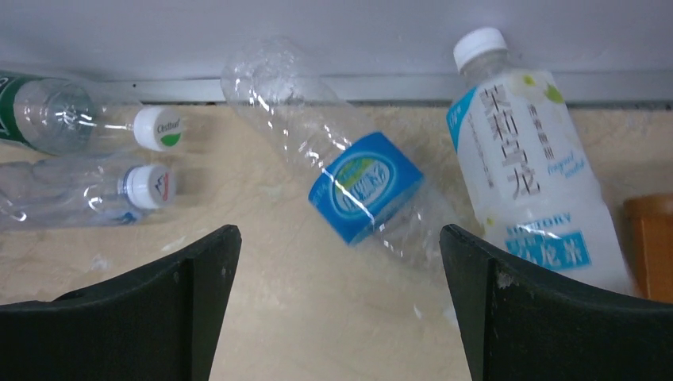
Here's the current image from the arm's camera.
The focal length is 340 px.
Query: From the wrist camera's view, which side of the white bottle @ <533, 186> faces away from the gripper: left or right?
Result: Right
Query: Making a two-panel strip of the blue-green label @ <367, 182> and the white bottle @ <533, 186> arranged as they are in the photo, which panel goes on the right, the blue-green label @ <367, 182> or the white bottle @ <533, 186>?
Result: The white bottle
